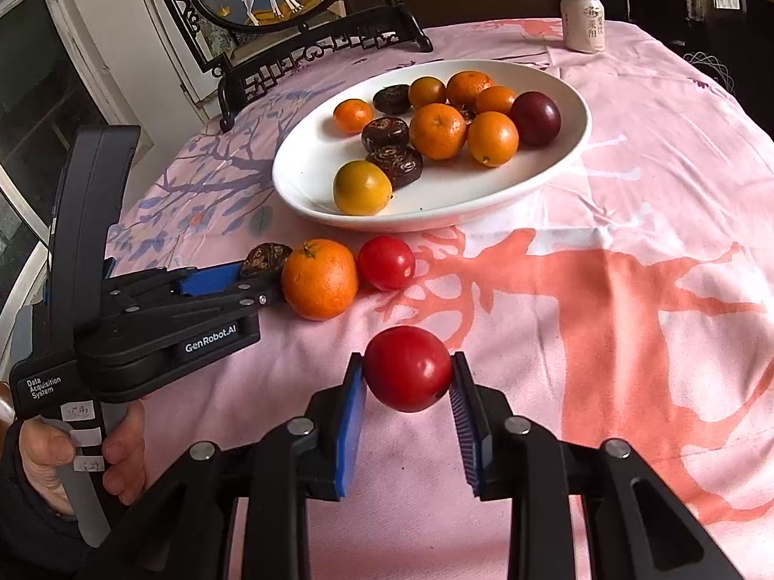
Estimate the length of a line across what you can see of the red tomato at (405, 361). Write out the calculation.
Actual size ≈ 3.0 cm
Edges: (391, 327), (425, 409)
Apparent size = sqrt((425 - 391)^2 + (409 - 327)^2) = 89 px
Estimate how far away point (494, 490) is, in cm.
6.4
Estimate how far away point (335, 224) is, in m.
0.185
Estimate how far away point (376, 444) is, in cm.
13.8
